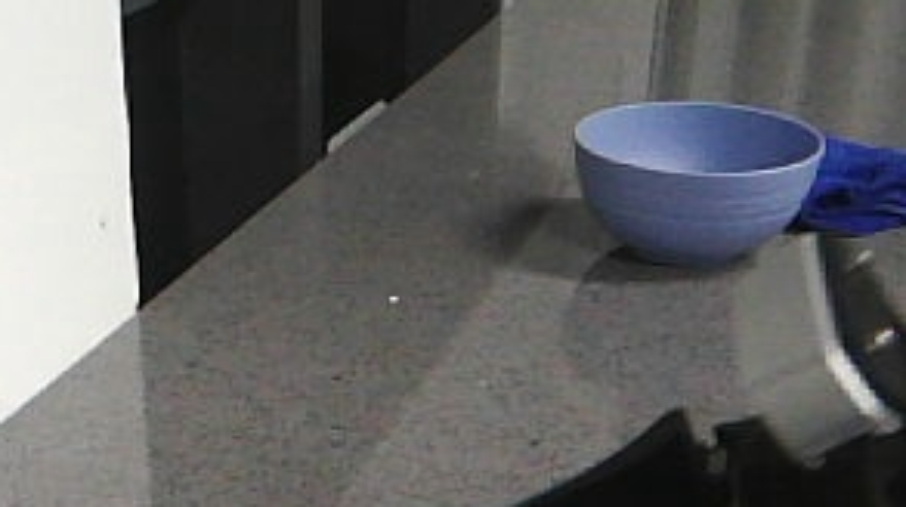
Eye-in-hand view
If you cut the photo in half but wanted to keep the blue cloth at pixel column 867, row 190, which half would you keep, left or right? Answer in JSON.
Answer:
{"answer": "right"}
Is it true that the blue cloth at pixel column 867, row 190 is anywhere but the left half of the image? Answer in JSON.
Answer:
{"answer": "yes"}
